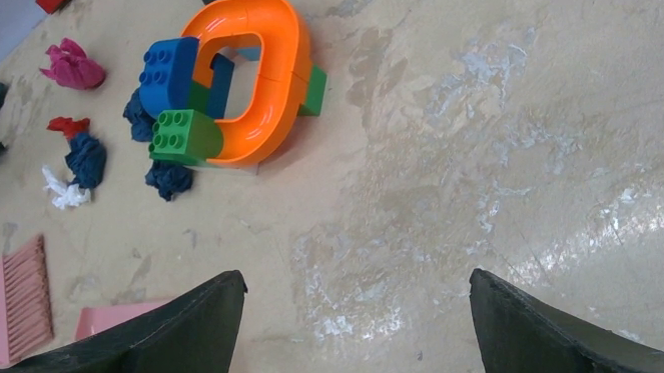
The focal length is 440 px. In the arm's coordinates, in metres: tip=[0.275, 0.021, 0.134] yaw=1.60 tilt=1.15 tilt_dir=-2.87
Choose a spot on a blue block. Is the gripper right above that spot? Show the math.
Blue block: at (170, 55)
Going straight down, the gripper lands at: (455, 321)
Error right in the image: about -0.174 m
Error up in the image: about 0.192 m
Image right, in the arm's axes = (cos(yaw), sin(yaw)) = (cos(1.60), sin(1.60)) = (-0.029, 1.000)
Image up, in the arm's axes = (-sin(yaw), cos(yaw)) = (-1.000, -0.029)
Move = error right * image right + error up * image up = -0.174 * (-0.029, 1.000) + 0.192 * (-1.000, -0.029) = (-0.187, -0.180) m
Goal = tip + move = (0.275, 0.021) + (-0.187, -0.180) = (0.088, -0.159) m
Distance to move = sqrt((-0.187)^2 + (-0.180)^2) = 0.260 m
Lined up (within 0.02 m)? 0.260 >= 0.02, so no
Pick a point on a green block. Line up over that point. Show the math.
Green block: at (188, 135)
Going straight down, the gripper lands at: (455, 321)
Error right in the image: about -0.154 m
Error up in the image: about 0.126 m
Image right, in the arm's axes = (cos(yaw), sin(yaw)) = (cos(1.60), sin(1.60)) = (-0.029, 1.000)
Image up, in the arm's axes = (-sin(yaw), cos(yaw)) = (-1.000, -0.029)
Move = error right * image right + error up * image up = -0.154 * (-0.029, 1.000) + 0.126 * (-1.000, -0.029) = (-0.122, -0.158) m
Goal = tip + move = (0.275, 0.021) + (-0.122, -0.158) = (0.153, -0.137) m
Distance to move = sqrt((-0.122)^2 + (-0.158)^2) = 0.200 m
Lined up already (within 0.02 m)? 0.200 >= 0.02, so no
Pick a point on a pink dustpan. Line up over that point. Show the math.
Pink dustpan: at (97, 318)
Going straight down, the gripper lands at: (455, 321)
Error right in the image: about -0.333 m
Error up in the image: about 0.013 m
Image right, in the arm's axes = (cos(yaw), sin(yaw)) = (cos(1.60), sin(1.60)) = (-0.029, 1.000)
Image up, in the arm's axes = (-sin(yaw), cos(yaw)) = (-1.000, -0.029)
Move = error right * image right + error up * image up = -0.333 * (-0.029, 1.000) + 0.013 * (-1.000, -0.029) = (-0.003, -0.333) m
Goal = tip + move = (0.275, 0.021) + (-0.003, -0.333) = (0.272, -0.312) m
Distance to move = sqrt((-0.003)^2 + (-0.333)^2) = 0.333 m
Lined up already (within 0.02 m)? 0.333 >= 0.02, so no
